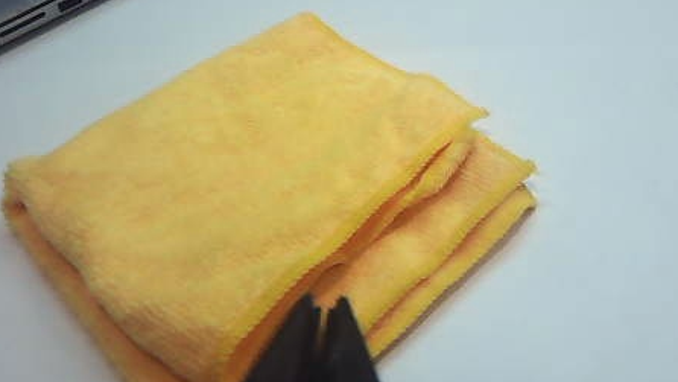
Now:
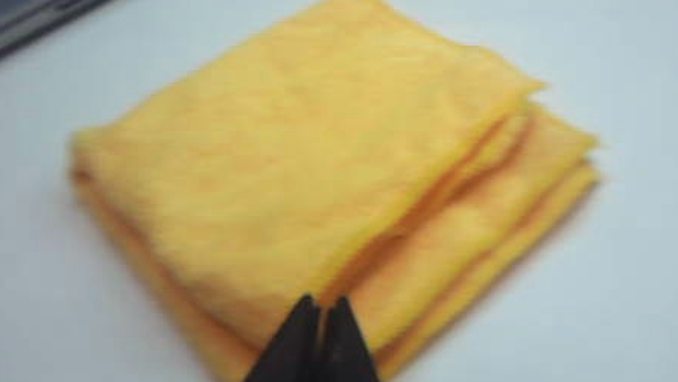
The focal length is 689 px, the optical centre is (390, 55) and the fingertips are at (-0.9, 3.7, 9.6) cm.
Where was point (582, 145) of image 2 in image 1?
[520, 171]
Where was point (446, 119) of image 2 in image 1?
[389, 147]
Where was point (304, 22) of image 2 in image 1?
[254, 49]
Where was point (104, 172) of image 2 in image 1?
[41, 204]
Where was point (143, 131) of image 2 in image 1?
[82, 161]
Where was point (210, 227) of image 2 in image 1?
[147, 260]
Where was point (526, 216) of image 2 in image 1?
[464, 243]
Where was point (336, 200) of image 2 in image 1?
[276, 229]
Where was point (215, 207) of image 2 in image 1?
[153, 239]
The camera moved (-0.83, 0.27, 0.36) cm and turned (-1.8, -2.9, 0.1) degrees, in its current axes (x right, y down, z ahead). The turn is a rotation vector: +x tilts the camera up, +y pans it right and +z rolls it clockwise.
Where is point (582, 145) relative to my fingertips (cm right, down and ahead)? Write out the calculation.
In image 1: (520, 171)
Lens distortion: small
Corrected for the turn = (520, 171) rotated by (1.8, 2.9, -0.1) degrees = (556, 150)
Disparity in x = 556 - 582 = -26 px
Pixels from centre = 556 - 390 = 166 px
Depth = (focal length · move right - pixels from centre · move ahead) / disparity = (689 · (-0.83) - 166 · 0.36) / (-26) = (-571.87 - 59.76) / (-26) = -631.63 / (-26) = 24.3 cm
Right of the camera = (x - centre x) · depth / focal length = (582 - 390) · 24.3 / 689 = 6.8 cm
Down from the camera = (y - centre y) · depth / focal length = (145 - 55) · 24.3 / 689 = 3.2 cm
Offset = (right, down, depth) - fingertips = (6.8, 3.2, 24.3) - (-0.9, 3.7, 9.6) = (7.7, -0.5, 14.7) cm
Would the fingertips close on that exact spot? no
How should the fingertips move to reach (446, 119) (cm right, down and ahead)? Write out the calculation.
In image 1: (389, 147)
Lens distortion: small
Corrected for the turn = (389, 147) rotated by (1.8, 2.9, -0.1) degrees = (424, 125)
Disparity in x = 424 - 446 = -22 px
Pixels from centre = 424 - 390 = 34 px
Depth = (focal length · move right - pixels from centre · move ahead) / disparity = (689 · (-0.83) - 34 · 0.36) / (-22) = (-571.87 - 12.24) / (-22) = -584.11 / (-22) = 26.6 cm
Right of the camera = (x - centre x) · depth / focal length = (446 - 390) · 26.6 / 689 = 2.2 cm
Down from the camera = (y - centre y) · depth / focal length = (119 - 55) · 26.6 / 689 = 2.5 cm
Offset = (right, down, depth) - fingertips = (2.2, 2.5, 26.6) - (-0.9, 3.7, 9.6) = (3.1, -1.2, 17.0) cm
Would the fingertips close on that exact spot? no
